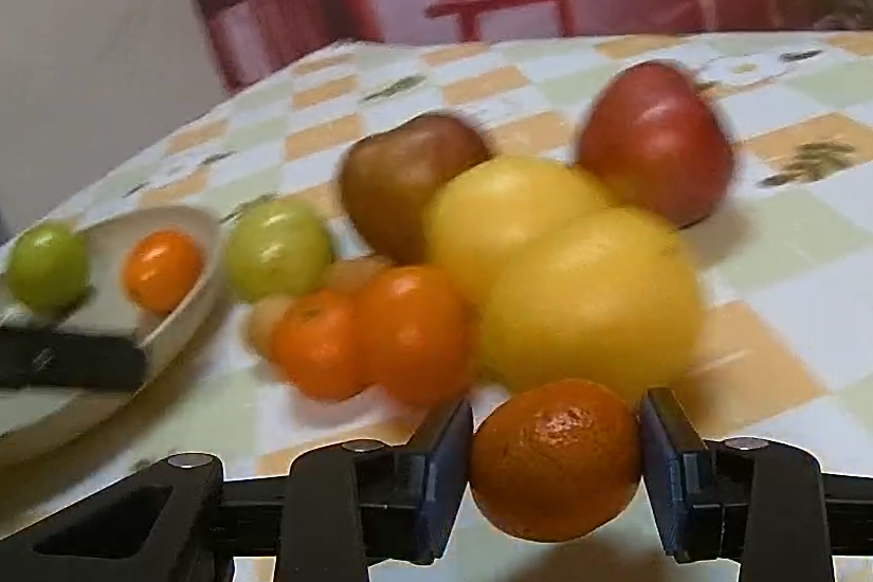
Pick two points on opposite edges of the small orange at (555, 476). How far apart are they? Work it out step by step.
Real size ~ 2.9 cm
Endpoints: (555, 382), (555, 541)
Apparent size = 541 - 382 = 159 px
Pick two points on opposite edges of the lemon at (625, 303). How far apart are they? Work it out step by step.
Real size ~ 5.6 cm
Endpoints: (491, 291), (703, 311)
Apparent size = sqrt((703 - 491)**2 + (311 - 291)**2) = 213 px
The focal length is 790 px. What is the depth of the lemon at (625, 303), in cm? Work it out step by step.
Distance = focal length * real size / apparent size = 790 * 5.6 / 213 = 20.8 cm
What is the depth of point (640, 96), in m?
0.279
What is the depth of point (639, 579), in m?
0.170
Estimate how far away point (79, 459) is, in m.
0.254
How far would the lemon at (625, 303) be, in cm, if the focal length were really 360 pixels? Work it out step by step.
Distance = focal length * real size / apparent size = 360 * 5.6 / 213 = 9.5 cm
